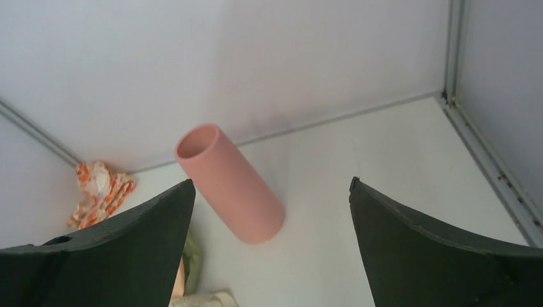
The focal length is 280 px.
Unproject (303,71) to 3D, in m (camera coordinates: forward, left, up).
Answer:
(0.708, -0.075, 0.210)

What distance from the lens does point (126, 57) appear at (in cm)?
68.6

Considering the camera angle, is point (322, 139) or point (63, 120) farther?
point (63, 120)

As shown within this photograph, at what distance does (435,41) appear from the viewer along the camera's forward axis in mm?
636

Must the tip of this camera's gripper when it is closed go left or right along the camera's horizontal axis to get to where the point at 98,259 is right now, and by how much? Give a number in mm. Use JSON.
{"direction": "left", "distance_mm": 41}

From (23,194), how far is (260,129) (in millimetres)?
724

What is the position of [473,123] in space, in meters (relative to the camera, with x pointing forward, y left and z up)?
(0.599, -0.438, 0.067)

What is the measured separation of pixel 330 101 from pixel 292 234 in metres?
0.389

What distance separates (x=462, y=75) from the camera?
2.130 feet

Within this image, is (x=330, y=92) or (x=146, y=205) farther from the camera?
(x=330, y=92)

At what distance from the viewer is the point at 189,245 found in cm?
59.8

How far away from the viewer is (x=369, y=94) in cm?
75.2

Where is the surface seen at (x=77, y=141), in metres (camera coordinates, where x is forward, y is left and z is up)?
(0.915, 0.656, 0.040)

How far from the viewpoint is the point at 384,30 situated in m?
0.621

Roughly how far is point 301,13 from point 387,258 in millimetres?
608

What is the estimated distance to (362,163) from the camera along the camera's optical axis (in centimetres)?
63.3

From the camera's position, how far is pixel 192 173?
449 millimetres

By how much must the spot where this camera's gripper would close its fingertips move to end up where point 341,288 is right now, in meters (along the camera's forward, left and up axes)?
(0.324, -0.118, -0.217)

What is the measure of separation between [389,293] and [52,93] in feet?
3.197

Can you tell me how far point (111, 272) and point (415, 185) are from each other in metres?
0.580

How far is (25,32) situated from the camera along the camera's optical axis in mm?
643

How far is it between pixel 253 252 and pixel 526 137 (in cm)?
54.1

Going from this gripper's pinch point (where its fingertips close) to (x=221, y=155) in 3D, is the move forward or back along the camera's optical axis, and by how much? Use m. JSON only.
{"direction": "forward", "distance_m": 0.292}

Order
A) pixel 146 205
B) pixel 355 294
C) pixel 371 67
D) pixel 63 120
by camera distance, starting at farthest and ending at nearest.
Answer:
pixel 63 120 > pixel 371 67 > pixel 355 294 > pixel 146 205

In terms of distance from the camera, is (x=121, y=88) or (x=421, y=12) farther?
(x=121, y=88)

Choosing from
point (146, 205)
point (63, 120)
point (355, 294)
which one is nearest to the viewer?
point (146, 205)

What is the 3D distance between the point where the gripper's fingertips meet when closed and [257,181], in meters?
0.377
